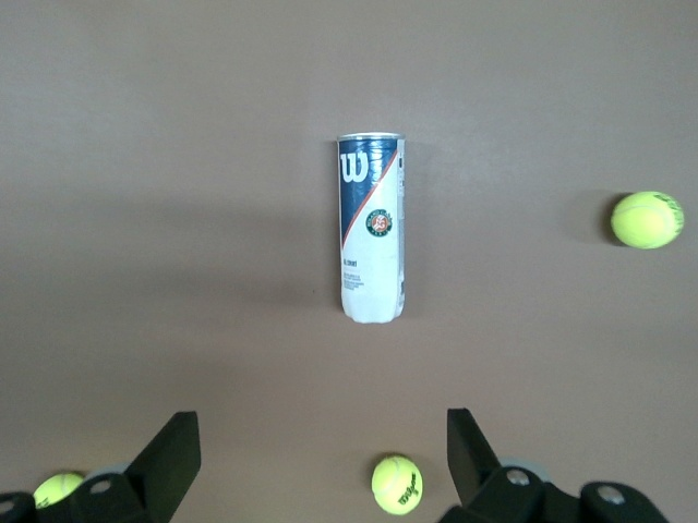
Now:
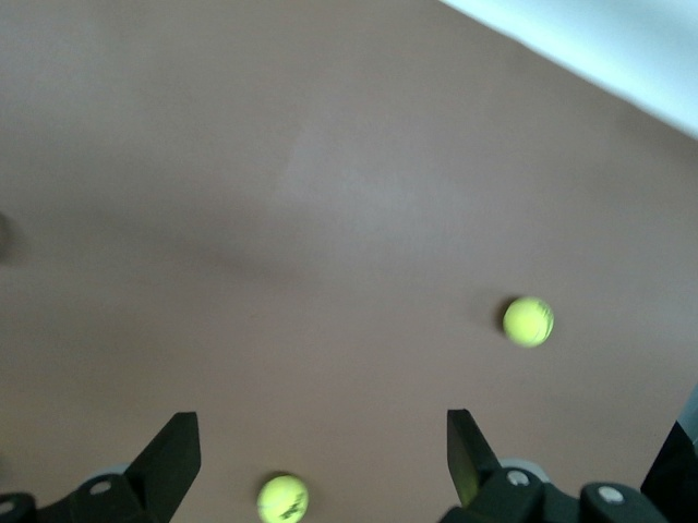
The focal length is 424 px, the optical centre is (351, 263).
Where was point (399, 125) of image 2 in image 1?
[425, 25]
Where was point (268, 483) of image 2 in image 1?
[377, 467]
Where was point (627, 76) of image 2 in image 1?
out of view
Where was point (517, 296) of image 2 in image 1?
[623, 195]
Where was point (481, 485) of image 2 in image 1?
on the gripper
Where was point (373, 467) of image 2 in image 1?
[490, 431]
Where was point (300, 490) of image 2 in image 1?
[411, 471]
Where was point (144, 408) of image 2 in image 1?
[230, 411]
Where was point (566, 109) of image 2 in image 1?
out of view
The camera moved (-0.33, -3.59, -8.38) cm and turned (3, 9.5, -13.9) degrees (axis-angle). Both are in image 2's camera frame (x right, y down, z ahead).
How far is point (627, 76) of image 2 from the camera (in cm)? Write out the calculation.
In image 1: out of view, so can't triangulate
Depth ~ 60.6 cm
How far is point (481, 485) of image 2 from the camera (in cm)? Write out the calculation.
In image 1: it moves with the camera, so can't triangulate
Depth ~ 11.1 cm
